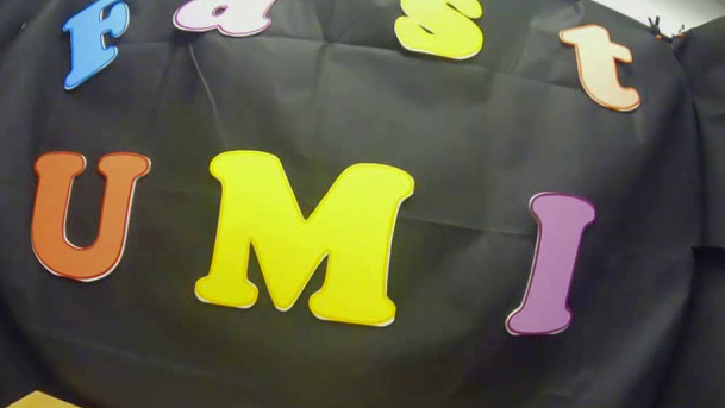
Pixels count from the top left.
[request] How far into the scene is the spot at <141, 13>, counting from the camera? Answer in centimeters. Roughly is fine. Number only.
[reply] 71
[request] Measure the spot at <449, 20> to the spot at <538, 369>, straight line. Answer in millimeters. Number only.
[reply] 876
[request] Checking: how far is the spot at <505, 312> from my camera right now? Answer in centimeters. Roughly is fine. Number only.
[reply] 65
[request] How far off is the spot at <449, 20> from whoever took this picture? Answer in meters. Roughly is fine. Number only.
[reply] 0.78
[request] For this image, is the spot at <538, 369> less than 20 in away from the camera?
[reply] nope
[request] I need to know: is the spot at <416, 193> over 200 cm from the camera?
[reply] nope
